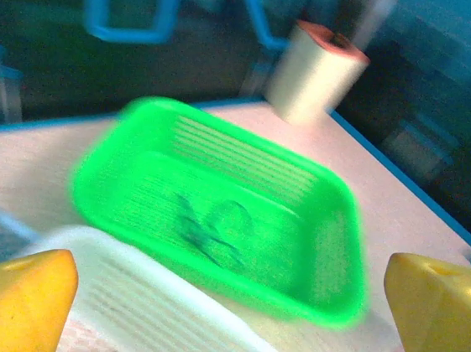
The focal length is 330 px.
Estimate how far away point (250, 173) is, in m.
0.56
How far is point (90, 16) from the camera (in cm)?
48.0
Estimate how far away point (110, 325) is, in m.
0.34
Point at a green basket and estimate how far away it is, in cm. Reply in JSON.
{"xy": [308, 194], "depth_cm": 55.3}
